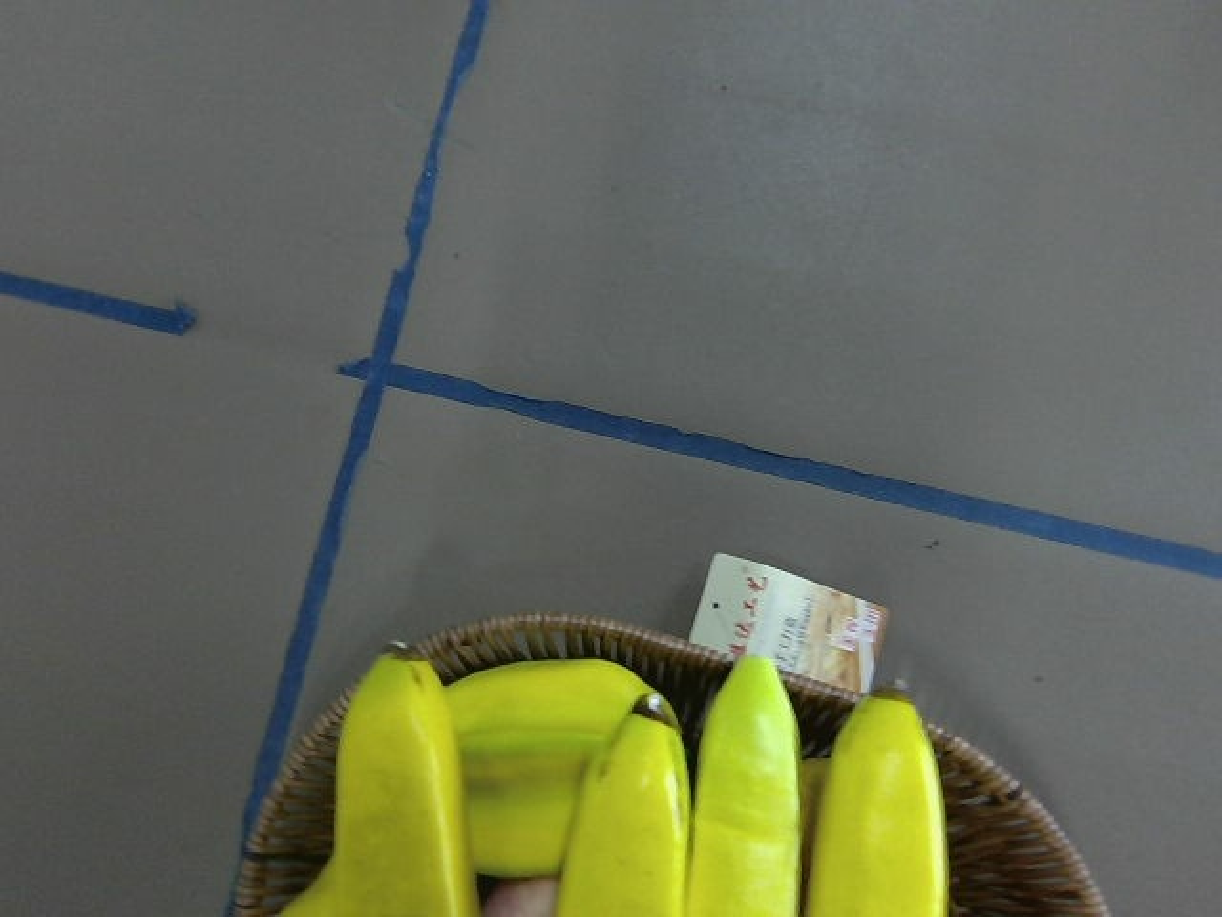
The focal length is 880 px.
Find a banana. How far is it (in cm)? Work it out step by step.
Pixel: (881, 835)
Edge pixels: (821, 802), (942, 802)
Size in pixels = 942 - 821 = 121 px
Real size: about 3.6 cm
Distance from the camera = focal length * real size / size in pixels = 880 * 3.6 / 121 = 26.2 cm
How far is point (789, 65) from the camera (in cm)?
38.6
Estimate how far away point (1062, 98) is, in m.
0.376
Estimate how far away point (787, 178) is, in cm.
38.1
